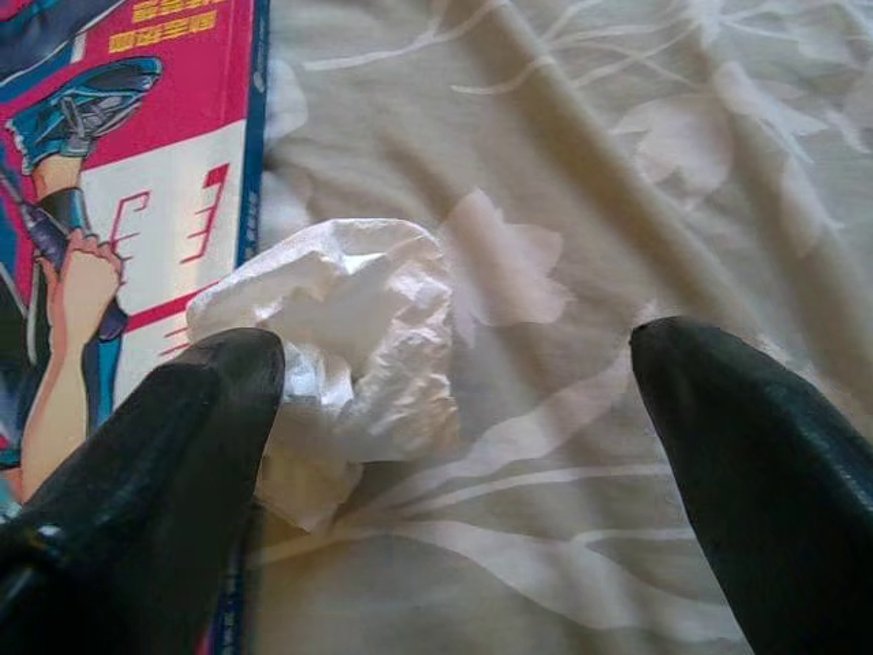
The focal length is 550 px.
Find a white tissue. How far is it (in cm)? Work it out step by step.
Location: (352, 292)
Edge pixels: (290, 236), (385, 458)
Span in the image = sqrt((385 - 290)^2 + (458 - 236)^2) = 241 px
Actual span ≈ 4.9 cm
Depth = focal length * actual span / span in the image = 550 * 4.9 / 241 = 11.2 cm
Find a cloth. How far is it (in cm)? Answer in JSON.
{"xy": [617, 164], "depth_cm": 15.9}
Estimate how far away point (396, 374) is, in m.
0.11
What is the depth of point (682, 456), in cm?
8.6
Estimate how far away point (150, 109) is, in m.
0.14
